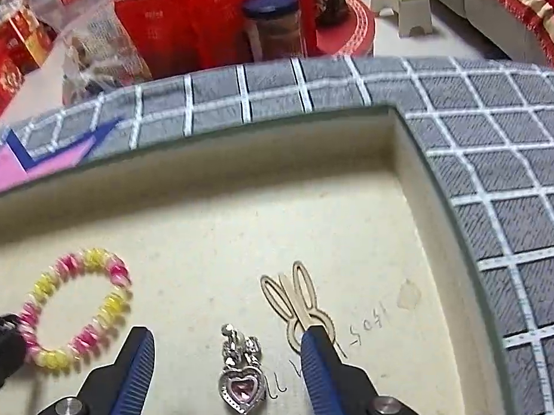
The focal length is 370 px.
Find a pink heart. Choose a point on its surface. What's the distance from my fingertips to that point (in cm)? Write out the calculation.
Where the fingertips would meet: at (228, 345), depth ≈ 12.9 cm
Pink heart: at (241, 385), depth ≈ 13.7 cm
Forward = object depth - fingertip depth = 13.7 - 12.9 = 0.8 cm
Right of the fingertips ≈ 0.5 cm
Down from the fingertips ≈ 1.9 cm
Straight-line distance = √(forward² + right² + down²) = √(0.8² + 0.5² + 1.9²) = 2.1 cm
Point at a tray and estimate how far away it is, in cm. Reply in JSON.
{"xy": [206, 254], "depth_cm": 18.1}
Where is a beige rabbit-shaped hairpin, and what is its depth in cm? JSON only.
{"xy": [298, 299], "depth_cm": 15.4}
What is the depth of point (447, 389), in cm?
11.9
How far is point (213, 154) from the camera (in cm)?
19.0
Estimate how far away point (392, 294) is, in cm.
14.7
